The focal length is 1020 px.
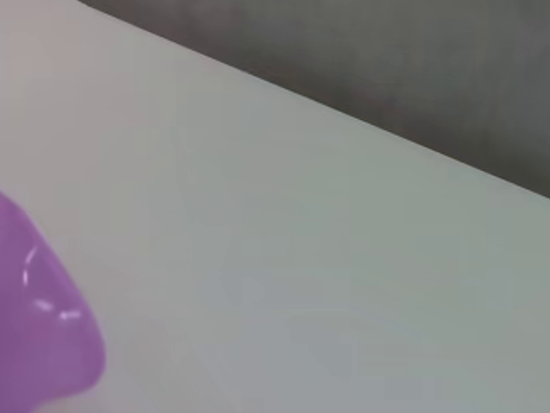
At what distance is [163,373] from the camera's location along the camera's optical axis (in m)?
0.316

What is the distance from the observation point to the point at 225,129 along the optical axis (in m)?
0.510

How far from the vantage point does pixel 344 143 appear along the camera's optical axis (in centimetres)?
53.5

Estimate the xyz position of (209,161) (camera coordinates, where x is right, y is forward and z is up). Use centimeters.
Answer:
(-3.0, 47.1, 2.0)

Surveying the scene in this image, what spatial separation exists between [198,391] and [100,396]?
1.17 inches

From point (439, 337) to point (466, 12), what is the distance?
0.774ft

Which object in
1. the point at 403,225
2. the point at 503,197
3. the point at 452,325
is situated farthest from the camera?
the point at 503,197

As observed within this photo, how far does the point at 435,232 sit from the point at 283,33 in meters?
0.196

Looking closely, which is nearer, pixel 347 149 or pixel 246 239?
pixel 246 239

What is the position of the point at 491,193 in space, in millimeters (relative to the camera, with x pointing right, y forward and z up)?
(112, 522, 7)

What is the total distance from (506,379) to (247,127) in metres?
0.212

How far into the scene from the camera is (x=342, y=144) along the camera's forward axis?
1.744 ft

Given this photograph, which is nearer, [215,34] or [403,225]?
[403,225]

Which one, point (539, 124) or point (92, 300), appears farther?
point (539, 124)

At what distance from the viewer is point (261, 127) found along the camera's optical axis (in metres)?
0.525

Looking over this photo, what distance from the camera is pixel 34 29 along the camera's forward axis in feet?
1.877

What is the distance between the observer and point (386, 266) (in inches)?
16.47

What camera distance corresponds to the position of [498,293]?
421 millimetres

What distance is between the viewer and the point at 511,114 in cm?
55.9

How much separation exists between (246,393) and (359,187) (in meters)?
0.190

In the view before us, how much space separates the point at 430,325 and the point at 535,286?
0.250ft

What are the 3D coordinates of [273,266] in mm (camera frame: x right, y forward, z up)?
(-1, 395, -23)

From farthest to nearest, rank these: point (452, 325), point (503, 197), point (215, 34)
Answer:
point (215, 34) > point (503, 197) > point (452, 325)
